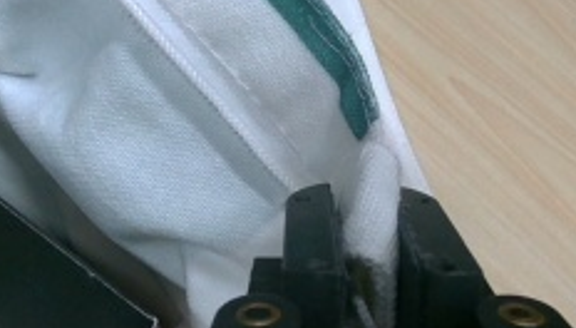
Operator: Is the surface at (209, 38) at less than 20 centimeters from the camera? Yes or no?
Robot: Yes
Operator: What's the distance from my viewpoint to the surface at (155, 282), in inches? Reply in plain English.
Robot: The distance from the camera to the surface at (155, 282) is 6.7 inches.
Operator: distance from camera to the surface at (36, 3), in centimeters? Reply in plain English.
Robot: Seen from the camera, the surface at (36, 3) lies at a depth of 13.6 centimeters.
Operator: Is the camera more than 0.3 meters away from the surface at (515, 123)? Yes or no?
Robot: No
